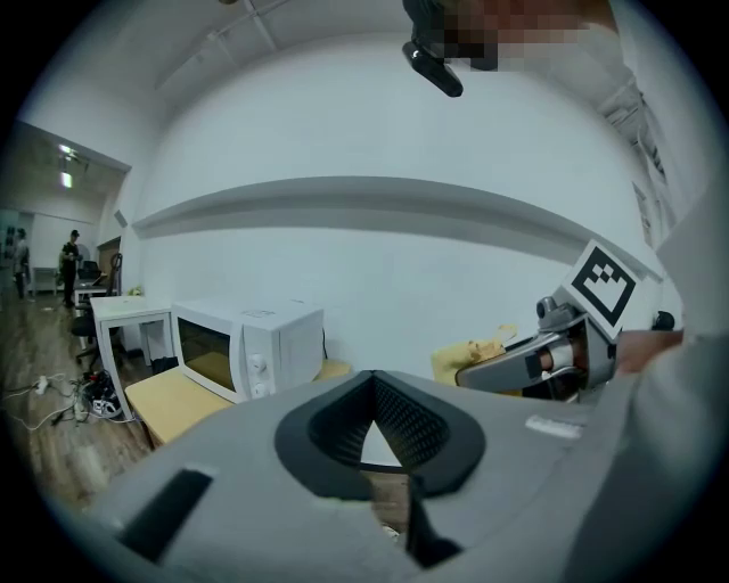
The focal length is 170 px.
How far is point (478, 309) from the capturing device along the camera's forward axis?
1.939 feet

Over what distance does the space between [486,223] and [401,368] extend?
0.656 metres

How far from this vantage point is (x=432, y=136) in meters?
0.413

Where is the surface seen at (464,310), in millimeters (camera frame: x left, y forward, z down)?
(-368, 599, 81)

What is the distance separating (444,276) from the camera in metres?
0.596

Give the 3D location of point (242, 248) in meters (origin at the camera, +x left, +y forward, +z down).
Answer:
(0.591, 0.697, -0.191)

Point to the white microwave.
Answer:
[245, 342]

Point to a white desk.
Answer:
(121, 313)

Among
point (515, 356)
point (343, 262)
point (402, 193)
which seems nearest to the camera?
point (515, 356)

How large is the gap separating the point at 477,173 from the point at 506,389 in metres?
0.549

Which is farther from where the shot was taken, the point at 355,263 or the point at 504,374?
the point at 355,263

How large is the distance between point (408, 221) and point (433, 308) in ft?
1.090

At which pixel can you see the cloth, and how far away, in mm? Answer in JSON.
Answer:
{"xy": [473, 356], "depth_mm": 140}

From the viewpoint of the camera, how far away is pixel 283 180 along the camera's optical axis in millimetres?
482

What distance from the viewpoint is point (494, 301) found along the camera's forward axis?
22.76 inches

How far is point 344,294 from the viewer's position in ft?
2.086

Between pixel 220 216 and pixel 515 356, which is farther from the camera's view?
pixel 220 216

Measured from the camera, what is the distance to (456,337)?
61.3cm

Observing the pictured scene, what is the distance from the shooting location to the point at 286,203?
64.5 centimetres

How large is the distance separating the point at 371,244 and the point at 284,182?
38.0cm
